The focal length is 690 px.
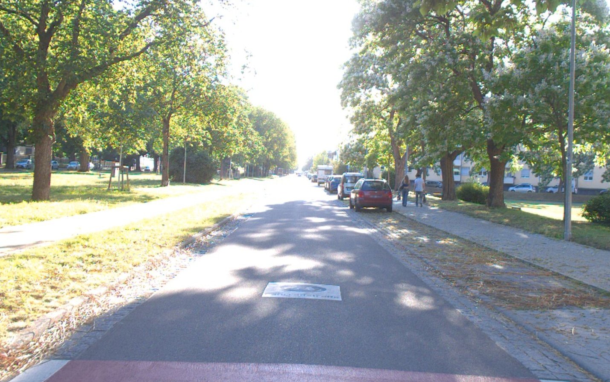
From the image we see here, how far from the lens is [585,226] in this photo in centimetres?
2090

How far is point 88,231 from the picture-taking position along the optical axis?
1443cm

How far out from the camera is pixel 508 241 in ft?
58.0

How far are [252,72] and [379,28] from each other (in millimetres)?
6912

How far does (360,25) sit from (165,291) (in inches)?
1001

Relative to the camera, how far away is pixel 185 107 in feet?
128

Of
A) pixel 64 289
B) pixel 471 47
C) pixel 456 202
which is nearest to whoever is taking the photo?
pixel 64 289

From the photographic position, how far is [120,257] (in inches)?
432

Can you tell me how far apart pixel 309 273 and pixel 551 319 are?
155 inches

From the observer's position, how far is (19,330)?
614 centimetres

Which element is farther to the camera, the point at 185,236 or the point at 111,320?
the point at 185,236

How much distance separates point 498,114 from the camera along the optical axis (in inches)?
931

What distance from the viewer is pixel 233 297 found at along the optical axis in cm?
844

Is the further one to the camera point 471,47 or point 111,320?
point 471,47

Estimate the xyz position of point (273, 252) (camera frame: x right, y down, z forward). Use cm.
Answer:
(-61, 114, 1356)

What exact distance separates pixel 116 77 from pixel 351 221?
1020cm

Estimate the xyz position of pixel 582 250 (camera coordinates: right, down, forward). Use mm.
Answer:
(6295, 1268, 15582)

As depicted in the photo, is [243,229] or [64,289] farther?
[243,229]

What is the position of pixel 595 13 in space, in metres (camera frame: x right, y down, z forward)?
(12.12, -7.04, 28.44)

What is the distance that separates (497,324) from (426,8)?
985cm

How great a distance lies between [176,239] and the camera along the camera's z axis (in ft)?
47.3

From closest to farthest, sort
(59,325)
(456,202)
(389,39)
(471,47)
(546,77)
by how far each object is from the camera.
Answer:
(59,325)
(546,77)
(471,47)
(389,39)
(456,202)

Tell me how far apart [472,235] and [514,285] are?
355 inches
